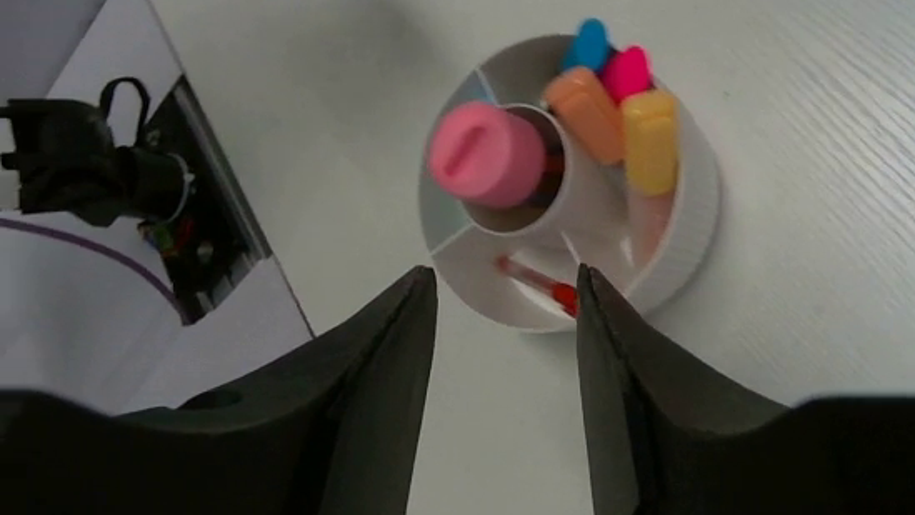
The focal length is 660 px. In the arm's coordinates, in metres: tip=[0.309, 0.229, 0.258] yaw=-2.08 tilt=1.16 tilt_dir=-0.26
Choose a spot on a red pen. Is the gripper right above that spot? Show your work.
Red pen: pixel (542, 285)
Where the gripper would land: (737, 319)
Gap right in the image ≈ -0.086 m
Gap up in the image ≈ 0.016 m
Image right, in the arm's axes = (cos(yaw), sin(yaw)) = (cos(-2.08), sin(-2.08)) = (-0.487, -0.873)
Image up, in the arm's axes = (-sin(yaw), cos(yaw)) = (0.873, -0.487)
Move = gap right × image right + gap up × image up = -0.086 × (-0.487, -0.873) + 0.016 × (0.873, -0.487) = (0.056, 0.067) m
Goal = tip + move = (0.309, 0.229) + (0.056, 0.067) = (0.365, 0.296) m
Length of the move = √(0.056² + 0.067²) = 0.087 m
Lined up (within 0.02 m)? 0.087 ≥ 0.02, so no
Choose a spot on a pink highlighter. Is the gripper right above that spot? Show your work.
Pink highlighter: pixel (487, 152)
Where the gripper would land: (737, 319)
Gap right in the image ≈ -0.063 m
Gap up in the image ≈ 0.061 m
Image right, in the arm's axes = (cos(yaw), sin(yaw)) = (cos(-2.08), sin(-2.08)) = (-0.487, -0.873)
Image up, in the arm's axes = (-sin(yaw), cos(yaw)) = (0.873, -0.487)
Move = gap right × image right + gap up × image up = -0.063 × (-0.487, -0.873) + 0.061 × (0.873, -0.487) = (0.084, 0.025) m
Goal = tip + move = (0.309, 0.229) + (0.084, 0.025) = (0.393, 0.254) m
Length of the move = √(0.084² + 0.025²) = 0.088 m
Lined up (within 0.02 m)? 0.088 ≥ 0.02, so no
